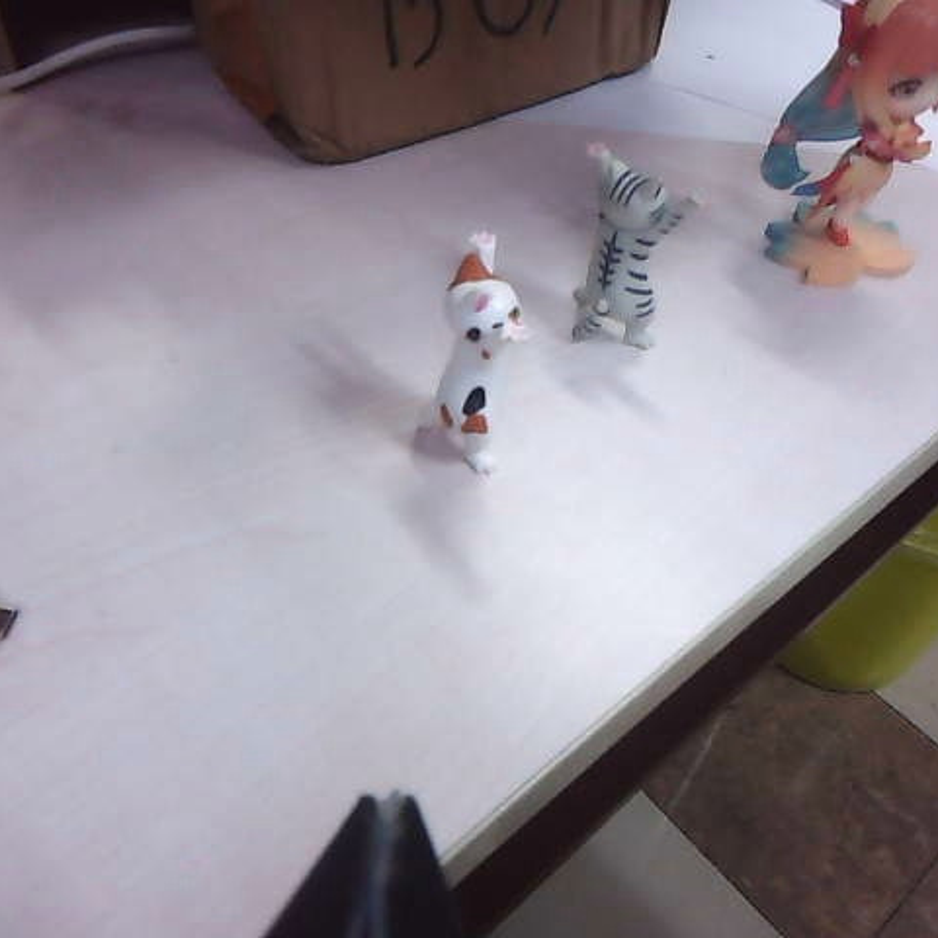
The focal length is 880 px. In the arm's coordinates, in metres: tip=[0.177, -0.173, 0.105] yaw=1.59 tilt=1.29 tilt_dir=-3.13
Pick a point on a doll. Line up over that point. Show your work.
Doll: at (866, 116)
Where the gripper would land: below the image
Error right in the image ≈ 0.127 m
Error up in the image ≈ 0.235 m
Image right, in the arm's axes = (cos(yaw), sin(yaw)) = (cos(1.59), sin(1.59)) = (-0.019, 1.000)
Image up, in the arm's axes = (-sin(yaw), cos(yaw)) = (-1.000, -0.019)
Move = error right · image right + error up · image up = 0.127 · (-0.019, 1.000) + 0.235 · (-1.000, -0.019) = (-0.237, 0.123) m
New position = tip + move = (0.177, -0.173) + (-0.237, 0.123) = (-0.060, -0.050) m
Distance to move = √((-0.237)² + 0.123²) = 0.267 m
Lined up before moving (within 0.02 m)? 0.267 ≥ 0.02, so no
